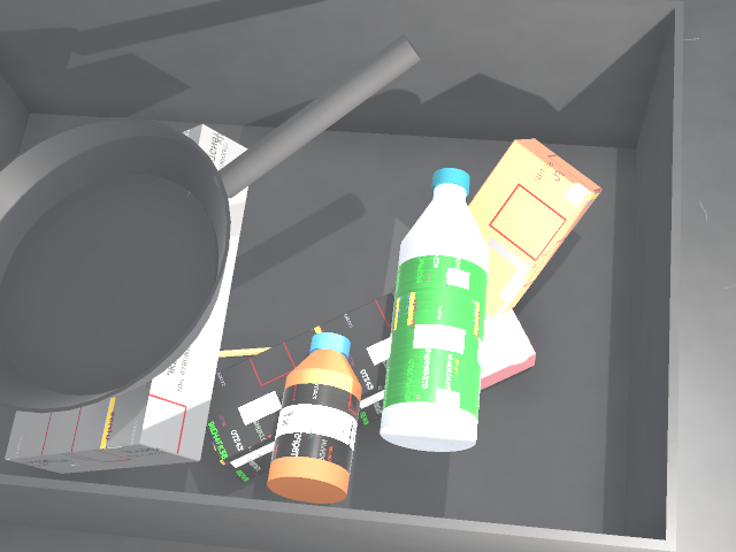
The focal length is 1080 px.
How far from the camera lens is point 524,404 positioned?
916mm

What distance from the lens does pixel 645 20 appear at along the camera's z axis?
2.667 feet

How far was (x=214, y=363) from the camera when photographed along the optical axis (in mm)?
831

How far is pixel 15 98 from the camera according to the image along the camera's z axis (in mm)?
1041

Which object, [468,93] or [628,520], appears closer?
[628,520]

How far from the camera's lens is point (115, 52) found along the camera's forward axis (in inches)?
37.31

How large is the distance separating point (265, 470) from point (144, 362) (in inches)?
7.00

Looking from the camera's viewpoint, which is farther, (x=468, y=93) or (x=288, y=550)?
(x=468, y=93)

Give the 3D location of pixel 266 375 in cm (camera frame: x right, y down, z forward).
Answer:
(-8.0, 7.9, 85.8)

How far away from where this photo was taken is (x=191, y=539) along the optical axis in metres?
0.881

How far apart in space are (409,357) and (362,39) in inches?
10.89

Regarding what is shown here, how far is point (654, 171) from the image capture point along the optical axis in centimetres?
84.3

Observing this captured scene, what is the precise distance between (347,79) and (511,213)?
174 mm

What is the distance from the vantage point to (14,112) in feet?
3.414

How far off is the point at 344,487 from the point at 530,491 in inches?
7.58

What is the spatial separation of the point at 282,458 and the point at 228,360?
205 millimetres

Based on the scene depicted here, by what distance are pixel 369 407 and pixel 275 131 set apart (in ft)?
0.803

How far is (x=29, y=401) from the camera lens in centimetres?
76.5

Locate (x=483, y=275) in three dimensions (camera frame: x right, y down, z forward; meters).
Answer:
(0.087, 0.000, 0.811)

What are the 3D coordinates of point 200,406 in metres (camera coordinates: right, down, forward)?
(-0.126, 0.098, 0.815)
